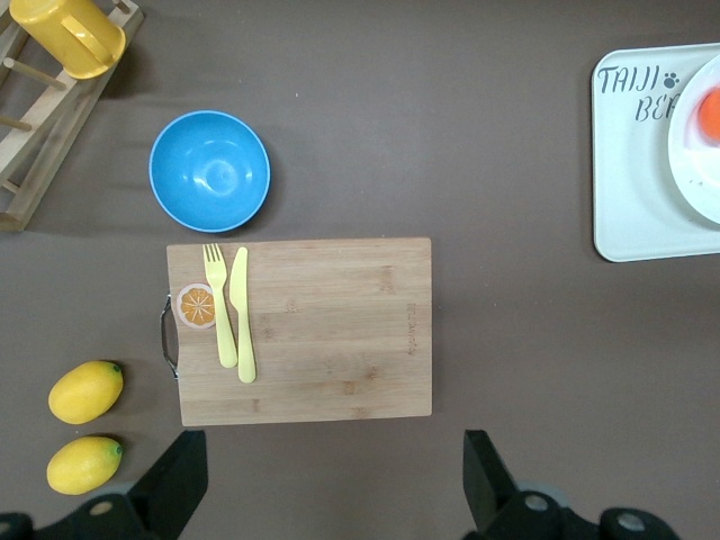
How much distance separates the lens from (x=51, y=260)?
541mm

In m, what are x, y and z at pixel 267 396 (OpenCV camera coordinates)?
(-0.125, 0.158, 0.564)

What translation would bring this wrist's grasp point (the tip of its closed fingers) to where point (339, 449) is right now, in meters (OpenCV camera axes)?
(-0.023, 0.174, 0.425)

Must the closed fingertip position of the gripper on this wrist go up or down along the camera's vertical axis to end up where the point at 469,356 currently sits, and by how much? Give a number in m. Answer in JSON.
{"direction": "down", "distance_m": 0.046}

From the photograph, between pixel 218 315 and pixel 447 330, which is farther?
pixel 447 330

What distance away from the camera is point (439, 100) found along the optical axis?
541mm

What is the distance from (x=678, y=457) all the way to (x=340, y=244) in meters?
0.568

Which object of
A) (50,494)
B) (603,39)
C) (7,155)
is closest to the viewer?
(7,155)

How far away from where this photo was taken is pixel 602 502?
61.9 cm

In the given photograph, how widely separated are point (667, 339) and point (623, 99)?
0.326 metres

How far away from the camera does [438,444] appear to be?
1.954 feet

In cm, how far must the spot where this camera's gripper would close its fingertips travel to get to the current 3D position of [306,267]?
39.3

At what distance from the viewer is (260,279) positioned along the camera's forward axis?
1.786 feet

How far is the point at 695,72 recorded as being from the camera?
54.9cm

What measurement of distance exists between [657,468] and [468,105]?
0.573m

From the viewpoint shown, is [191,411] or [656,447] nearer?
[191,411]

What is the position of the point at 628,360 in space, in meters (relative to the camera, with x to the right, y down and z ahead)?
(0.364, 0.118, 0.595)

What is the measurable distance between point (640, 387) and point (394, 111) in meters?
0.503

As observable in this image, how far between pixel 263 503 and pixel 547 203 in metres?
0.554

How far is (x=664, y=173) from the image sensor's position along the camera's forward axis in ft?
1.843

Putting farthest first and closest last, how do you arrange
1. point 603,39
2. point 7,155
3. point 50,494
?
point 50,494, point 603,39, point 7,155

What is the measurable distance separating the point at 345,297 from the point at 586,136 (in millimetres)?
370

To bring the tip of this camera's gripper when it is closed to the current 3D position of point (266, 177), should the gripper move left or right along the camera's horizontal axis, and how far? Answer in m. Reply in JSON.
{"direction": "left", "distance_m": 0.101}

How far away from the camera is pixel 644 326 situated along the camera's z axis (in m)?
0.589

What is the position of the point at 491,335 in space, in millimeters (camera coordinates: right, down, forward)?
(170, 81, 581)

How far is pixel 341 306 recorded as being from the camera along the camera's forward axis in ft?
1.815
